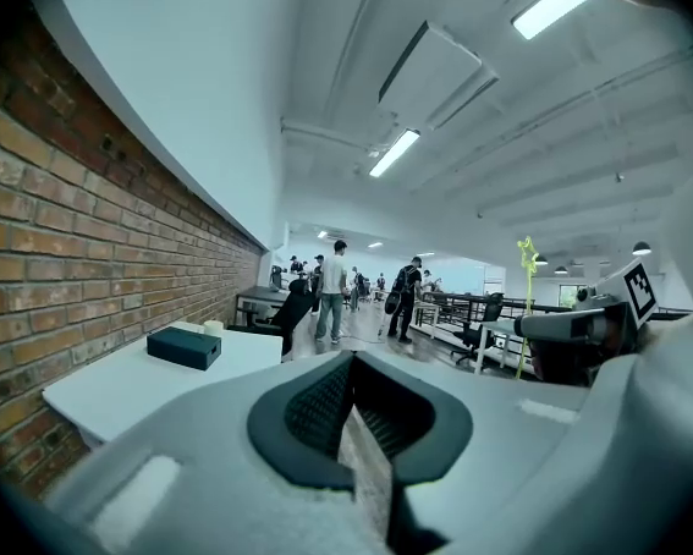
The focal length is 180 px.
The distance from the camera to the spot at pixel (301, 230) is 4394 mm.
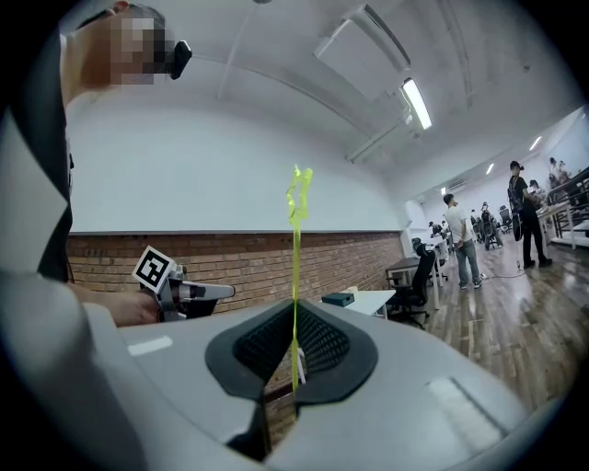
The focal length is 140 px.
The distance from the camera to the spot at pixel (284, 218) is 1175 mm.
